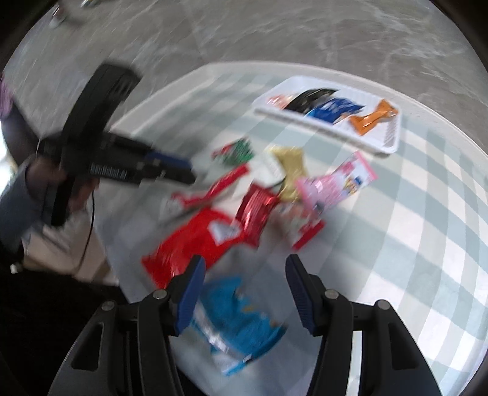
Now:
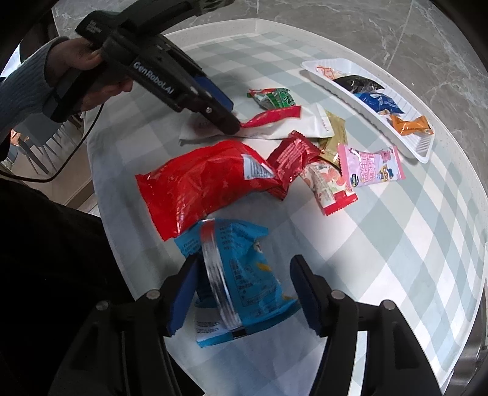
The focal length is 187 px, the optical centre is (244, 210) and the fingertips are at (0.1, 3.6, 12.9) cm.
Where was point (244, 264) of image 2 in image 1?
[230, 315]
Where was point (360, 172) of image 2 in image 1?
[322, 197]
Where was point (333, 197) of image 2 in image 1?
[300, 231]
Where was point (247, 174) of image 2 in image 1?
[218, 240]
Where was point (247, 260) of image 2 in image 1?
[234, 309]
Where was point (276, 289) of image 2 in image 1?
[263, 323]
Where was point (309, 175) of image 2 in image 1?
[274, 219]
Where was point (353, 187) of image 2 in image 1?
[318, 214]
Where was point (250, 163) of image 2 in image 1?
[217, 231]
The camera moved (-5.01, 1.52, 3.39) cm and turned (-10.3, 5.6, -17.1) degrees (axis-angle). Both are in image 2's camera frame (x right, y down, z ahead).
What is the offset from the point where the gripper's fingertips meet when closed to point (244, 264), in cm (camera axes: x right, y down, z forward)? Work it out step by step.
In image 1: (230, 315)
Lens distortion: too large to triangulate
Estimated depth ≈ 11.7 cm
Right of the camera = (x - centre x) × depth / focal length = (244 - 244) × 11.7 / 187 = 0.0 cm
Down from the camera = (y - centre y) × depth / focal length = (264 - 210) × 11.7 / 187 = 3.4 cm
From the fingertips = (right, down, depth) - fingertips = (0.0, 3.4, 11.7) - (0.1, 3.6, 12.9) = (-0.1, -0.2, -1.2) cm
Between the fingers? yes
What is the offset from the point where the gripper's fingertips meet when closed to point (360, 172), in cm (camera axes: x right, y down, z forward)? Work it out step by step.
In image 1: (322, 197)
Lens distortion: too large to triangulate
Estimated depth ≈ 16.9 cm
Right of the camera ≈ 12.4 cm
Down from the camera ≈ -4.1 cm
From the fingertips = (right, down, depth) - fingertips = (12.4, -4.1, 16.9) - (0.1, 3.6, 12.9) = (12.3, -7.7, 4.0) cm
Between the fingers? no
